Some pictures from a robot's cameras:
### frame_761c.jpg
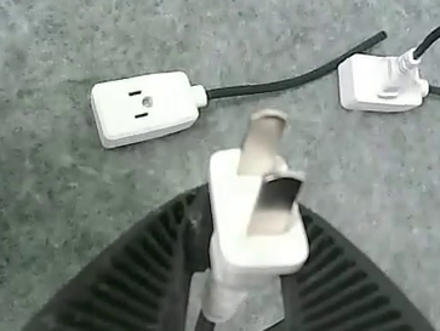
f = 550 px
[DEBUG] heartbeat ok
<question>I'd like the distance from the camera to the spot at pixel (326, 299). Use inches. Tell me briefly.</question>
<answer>About 4 inches.</answer>
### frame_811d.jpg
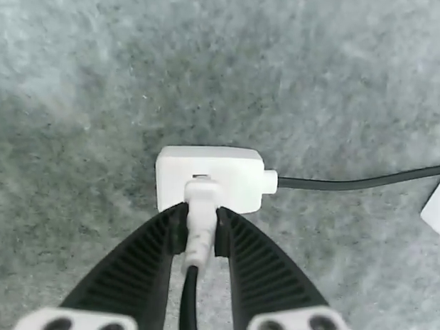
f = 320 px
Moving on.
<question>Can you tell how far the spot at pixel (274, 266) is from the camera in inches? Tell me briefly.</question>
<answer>Somewhere near 4 inches.</answer>
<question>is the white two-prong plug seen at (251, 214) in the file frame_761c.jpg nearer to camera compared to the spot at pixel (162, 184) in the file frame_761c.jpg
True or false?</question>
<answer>true</answer>
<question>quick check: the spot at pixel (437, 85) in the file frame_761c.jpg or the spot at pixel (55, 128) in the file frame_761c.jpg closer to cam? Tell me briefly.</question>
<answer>The spot at pixel (55, 128) in the file frame_761c.jpg is closest.</answer>
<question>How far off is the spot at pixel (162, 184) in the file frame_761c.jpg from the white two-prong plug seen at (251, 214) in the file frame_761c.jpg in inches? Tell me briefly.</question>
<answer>It comes to 7 inches.</answer>
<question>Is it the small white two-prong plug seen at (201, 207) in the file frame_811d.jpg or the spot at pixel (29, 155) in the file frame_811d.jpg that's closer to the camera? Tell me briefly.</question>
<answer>The small white two-prong plug seen at (201, 207) in the file frame_811d.jpg is closer.</answer>
